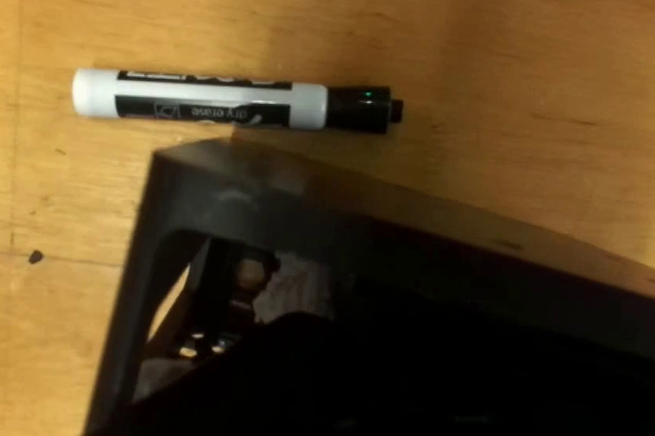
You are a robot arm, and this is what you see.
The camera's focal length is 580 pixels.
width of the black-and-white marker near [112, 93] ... 0.6 inches
